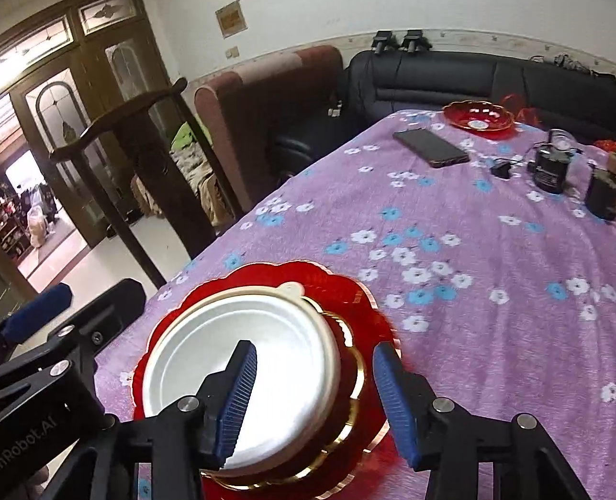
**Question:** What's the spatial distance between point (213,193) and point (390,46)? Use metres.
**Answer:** I get 1.326 metres.

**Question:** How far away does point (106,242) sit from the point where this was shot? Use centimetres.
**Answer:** Around 239.6 centimetres.

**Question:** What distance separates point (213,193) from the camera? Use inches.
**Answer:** I'd estimate 61.5 inches.

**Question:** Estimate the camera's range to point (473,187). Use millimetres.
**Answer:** Roughly 362 millimetres.

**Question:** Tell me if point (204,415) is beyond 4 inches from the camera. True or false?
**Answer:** false

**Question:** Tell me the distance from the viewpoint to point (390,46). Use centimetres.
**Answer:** Roughly 133.9 centimetres from the viewpoint.

